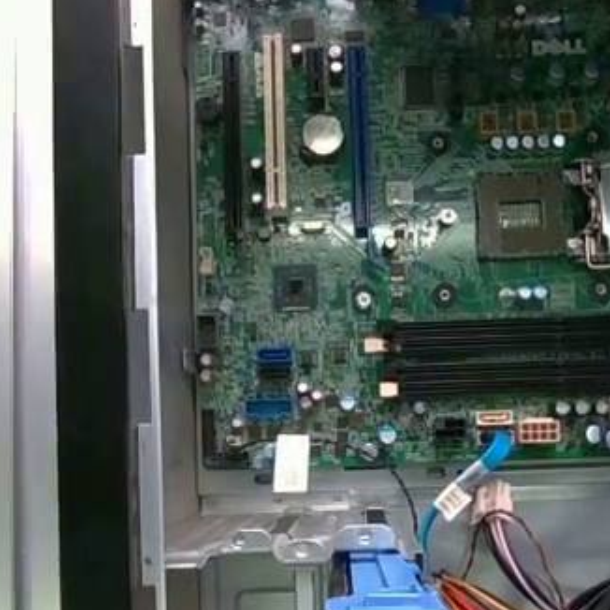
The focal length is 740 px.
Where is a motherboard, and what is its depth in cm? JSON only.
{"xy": [406, 302], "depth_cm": 35.4}
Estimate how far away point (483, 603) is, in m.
0.30
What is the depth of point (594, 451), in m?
0.35
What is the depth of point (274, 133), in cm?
35.4
